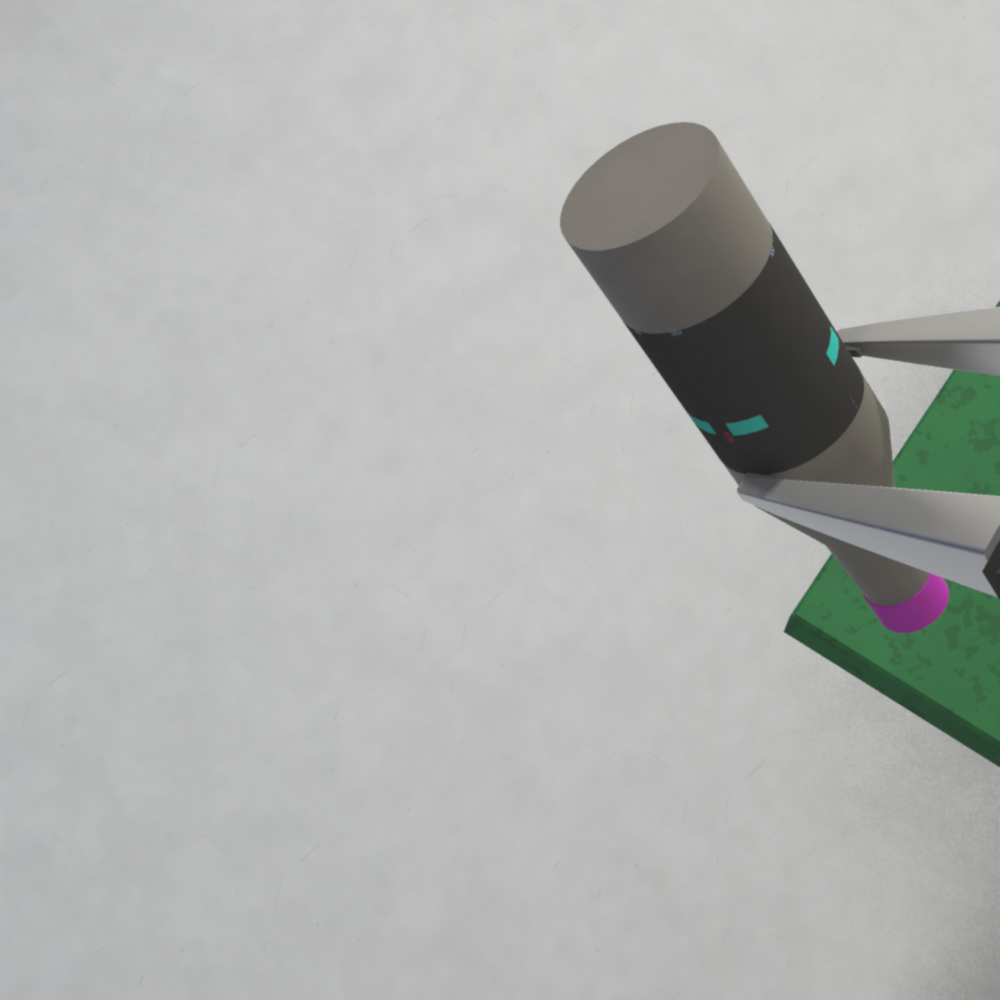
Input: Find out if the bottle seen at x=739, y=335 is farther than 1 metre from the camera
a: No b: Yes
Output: a
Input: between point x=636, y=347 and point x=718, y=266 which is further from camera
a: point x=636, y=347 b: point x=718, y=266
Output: a
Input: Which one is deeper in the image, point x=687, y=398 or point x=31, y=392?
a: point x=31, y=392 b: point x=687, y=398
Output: a
